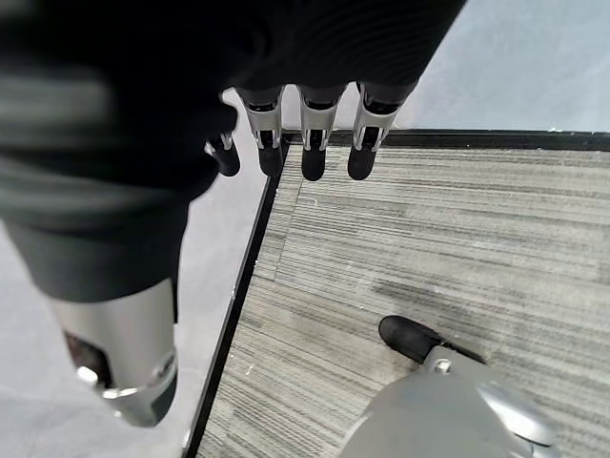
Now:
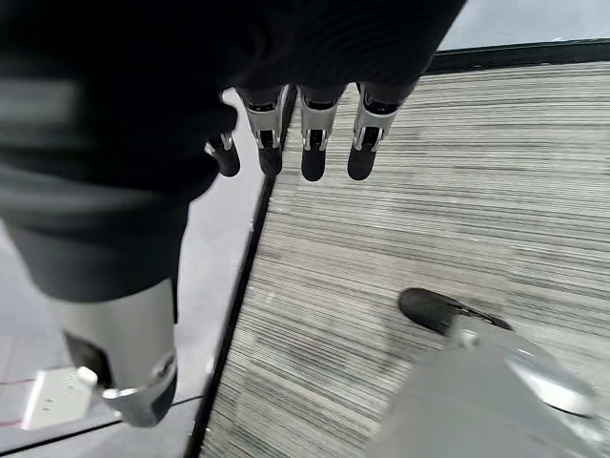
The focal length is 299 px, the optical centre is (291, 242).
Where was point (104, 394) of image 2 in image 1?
on the gripper
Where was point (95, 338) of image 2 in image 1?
on the gripper
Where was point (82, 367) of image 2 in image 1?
on the gripper
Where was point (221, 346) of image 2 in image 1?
[204, 409]
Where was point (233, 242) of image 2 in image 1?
[216, 307]
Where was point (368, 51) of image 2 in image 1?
on the gripper
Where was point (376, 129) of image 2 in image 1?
on the gripper
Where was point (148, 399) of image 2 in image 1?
on the gripper
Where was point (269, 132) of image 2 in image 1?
on the gripper
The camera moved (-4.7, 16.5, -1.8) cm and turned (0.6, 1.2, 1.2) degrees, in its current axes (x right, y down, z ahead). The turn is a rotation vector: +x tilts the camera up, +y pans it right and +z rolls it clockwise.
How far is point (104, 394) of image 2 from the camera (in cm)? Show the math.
Same point in image 1: it moves with the camera, so can't triangulate
Depth ≈ 7.5 cm
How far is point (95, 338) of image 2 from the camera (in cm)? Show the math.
Same point in image 1: it moves with the camera, so can't triangulate
Depth ≈ 6.6 cm
